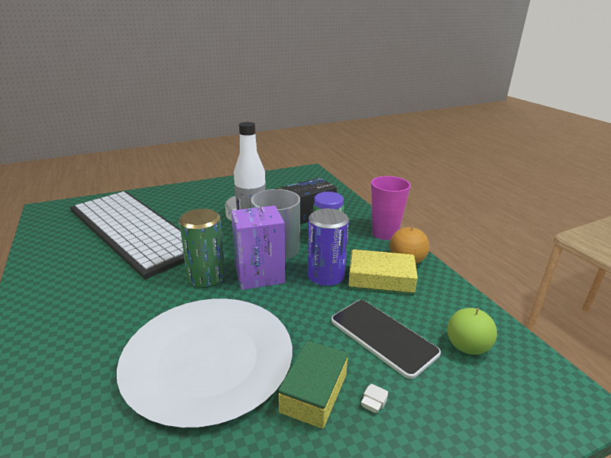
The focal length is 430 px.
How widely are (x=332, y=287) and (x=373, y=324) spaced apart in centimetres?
11.6

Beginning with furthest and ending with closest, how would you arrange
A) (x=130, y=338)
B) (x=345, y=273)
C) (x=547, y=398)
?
(x=345, y=273) > (x=130, y=338) > (x=547, y=398)

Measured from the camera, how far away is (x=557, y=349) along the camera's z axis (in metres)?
1.658

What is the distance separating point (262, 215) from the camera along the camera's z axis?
711mm

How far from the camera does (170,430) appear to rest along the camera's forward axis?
0.498 m

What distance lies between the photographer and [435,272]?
0.787m

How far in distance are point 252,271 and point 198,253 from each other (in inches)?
3.67

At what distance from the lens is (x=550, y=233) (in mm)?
2458

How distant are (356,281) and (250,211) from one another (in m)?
0.214

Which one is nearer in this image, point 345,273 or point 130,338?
point 130,338

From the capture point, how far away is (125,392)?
0.526 meters

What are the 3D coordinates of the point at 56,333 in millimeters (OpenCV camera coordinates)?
(-367, 154, 632)

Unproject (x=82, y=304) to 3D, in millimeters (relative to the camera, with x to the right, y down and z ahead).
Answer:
(-358, 122, 690)

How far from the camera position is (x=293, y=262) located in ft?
2.652

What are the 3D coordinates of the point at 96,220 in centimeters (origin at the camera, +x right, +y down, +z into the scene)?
(-43.8, -1.7, 90.2)

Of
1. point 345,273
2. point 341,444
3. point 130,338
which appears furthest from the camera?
point 345,273

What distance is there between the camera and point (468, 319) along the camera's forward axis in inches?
23.15

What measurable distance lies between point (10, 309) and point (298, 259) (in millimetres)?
478

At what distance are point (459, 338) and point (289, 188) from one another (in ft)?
1.617

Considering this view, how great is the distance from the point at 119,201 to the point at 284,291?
0.499m

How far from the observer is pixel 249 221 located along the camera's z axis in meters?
0.692

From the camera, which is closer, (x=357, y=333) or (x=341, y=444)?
(x=341, y=444)

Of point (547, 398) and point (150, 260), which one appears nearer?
point (547, 398)
